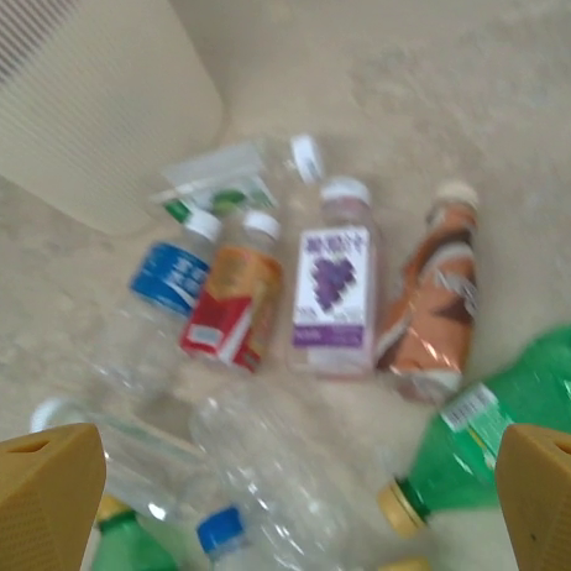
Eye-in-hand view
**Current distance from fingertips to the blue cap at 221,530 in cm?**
26.7 centimetres

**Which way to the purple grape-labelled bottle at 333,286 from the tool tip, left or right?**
right

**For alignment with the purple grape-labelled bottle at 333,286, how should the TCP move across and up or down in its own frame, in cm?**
right 2.3 centimetres, then down 9.7 centimetres

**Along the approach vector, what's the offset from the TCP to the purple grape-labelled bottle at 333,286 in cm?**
24.5 centimetres

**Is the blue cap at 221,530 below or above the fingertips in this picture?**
below

